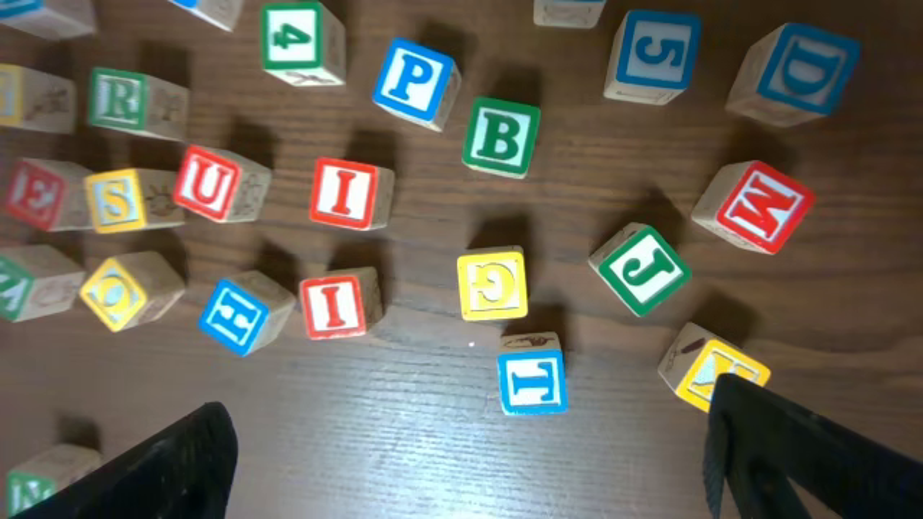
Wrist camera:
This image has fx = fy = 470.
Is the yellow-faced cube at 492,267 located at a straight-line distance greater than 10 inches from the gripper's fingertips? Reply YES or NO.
NO
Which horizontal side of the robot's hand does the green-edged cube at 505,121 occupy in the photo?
right
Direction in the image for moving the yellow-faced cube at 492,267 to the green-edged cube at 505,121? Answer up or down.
up
